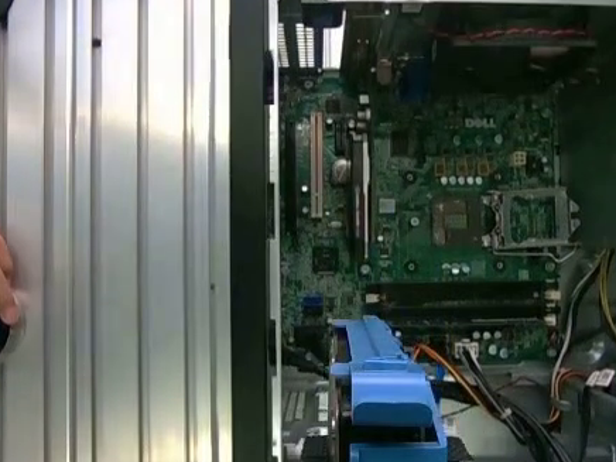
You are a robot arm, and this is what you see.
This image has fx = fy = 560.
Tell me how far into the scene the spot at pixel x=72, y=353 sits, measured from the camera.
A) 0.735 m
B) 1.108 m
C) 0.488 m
C
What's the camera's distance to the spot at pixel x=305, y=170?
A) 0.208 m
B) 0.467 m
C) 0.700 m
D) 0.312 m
B
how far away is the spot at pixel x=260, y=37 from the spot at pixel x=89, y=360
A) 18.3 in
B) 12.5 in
B
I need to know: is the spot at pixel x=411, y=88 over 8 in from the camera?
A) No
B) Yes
B
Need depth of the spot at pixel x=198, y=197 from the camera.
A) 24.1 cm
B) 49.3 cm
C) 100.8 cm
B
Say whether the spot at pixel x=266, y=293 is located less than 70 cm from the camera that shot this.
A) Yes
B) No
A
